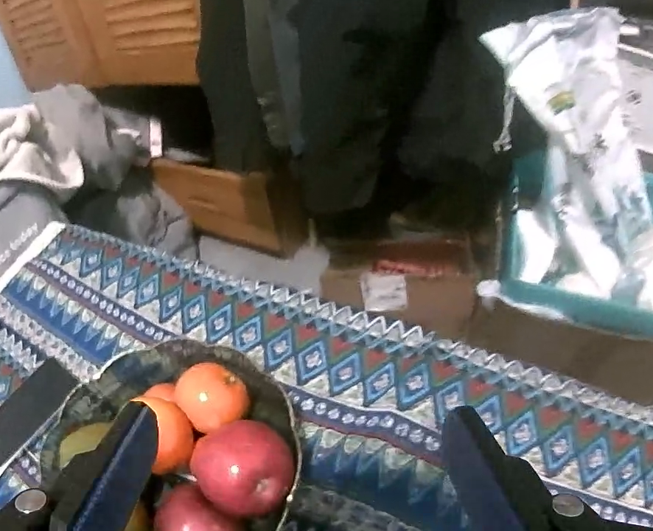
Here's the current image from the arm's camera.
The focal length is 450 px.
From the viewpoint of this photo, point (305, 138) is 59.1 centimetres away.
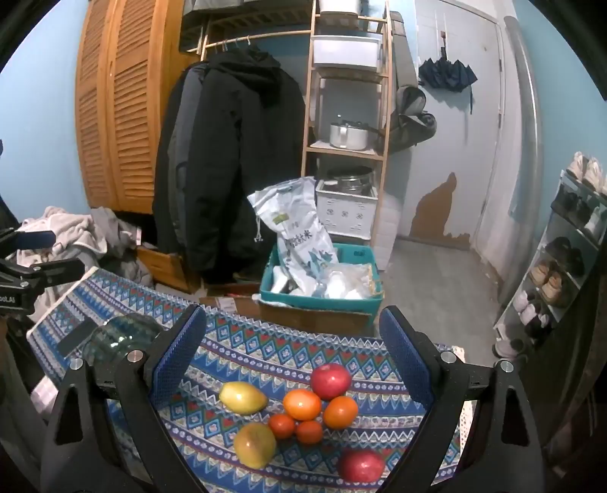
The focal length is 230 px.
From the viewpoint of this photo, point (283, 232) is 66.6 centimetres away.
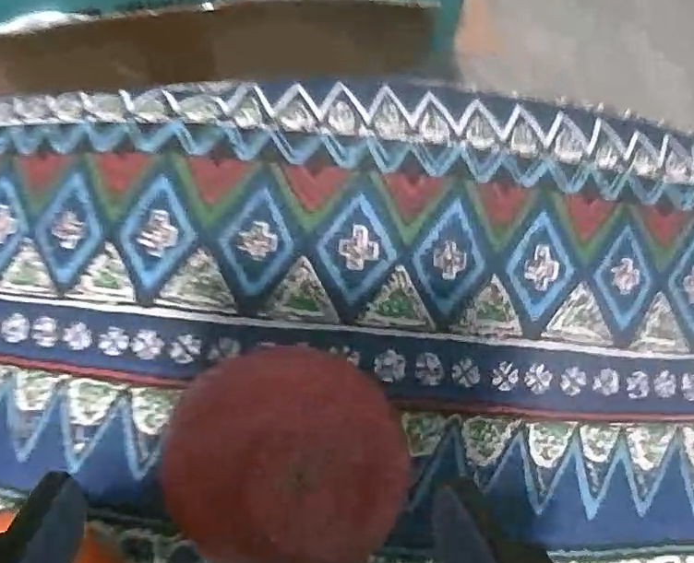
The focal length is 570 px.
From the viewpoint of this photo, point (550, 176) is 21.3 centimetres away.
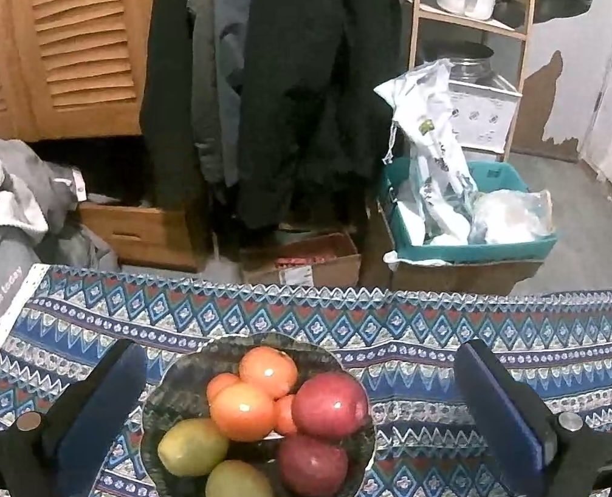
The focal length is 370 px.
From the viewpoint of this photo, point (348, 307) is 50.0 centimetres away.
